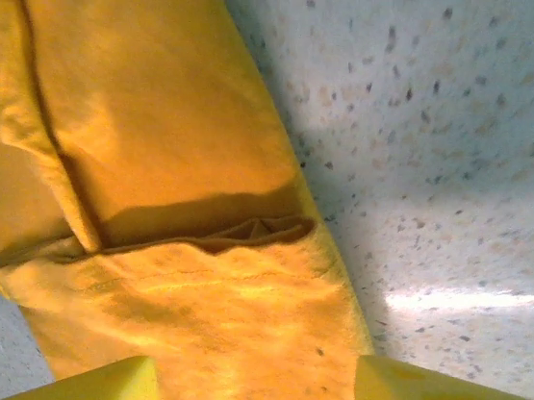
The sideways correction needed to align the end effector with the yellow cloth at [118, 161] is 0.05 m to the left.
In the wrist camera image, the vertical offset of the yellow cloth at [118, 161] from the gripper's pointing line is 0.04 m up.
